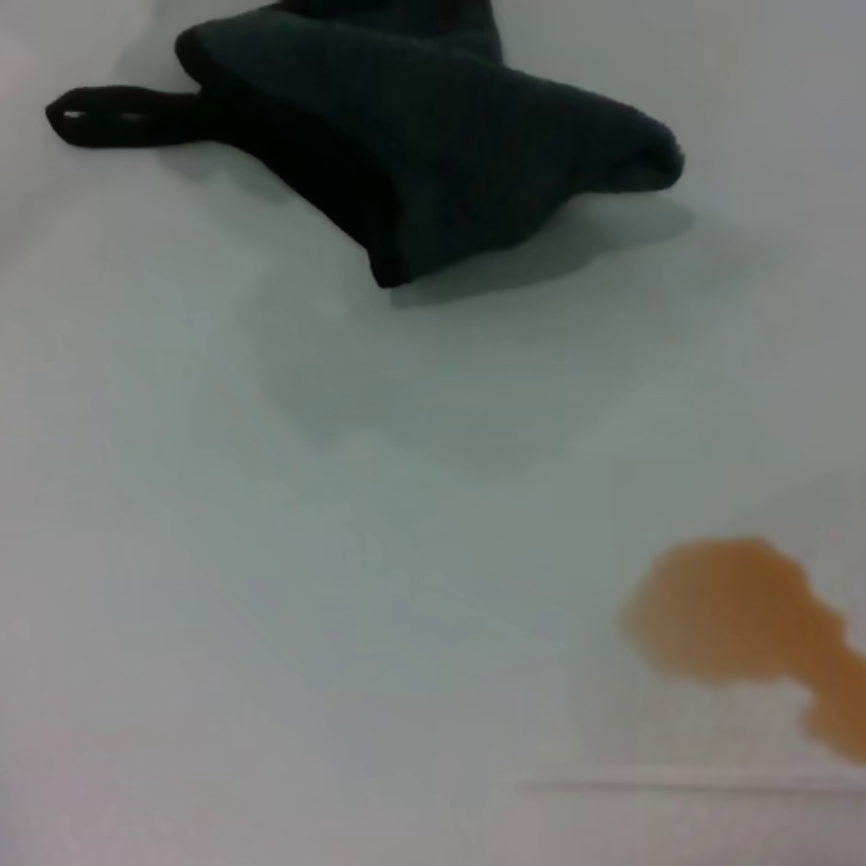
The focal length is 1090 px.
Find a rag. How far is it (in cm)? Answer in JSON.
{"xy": [439, 127], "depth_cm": 26.4}
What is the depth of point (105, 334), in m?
0.27
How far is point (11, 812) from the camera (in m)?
0.22
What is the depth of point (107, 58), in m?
0.32
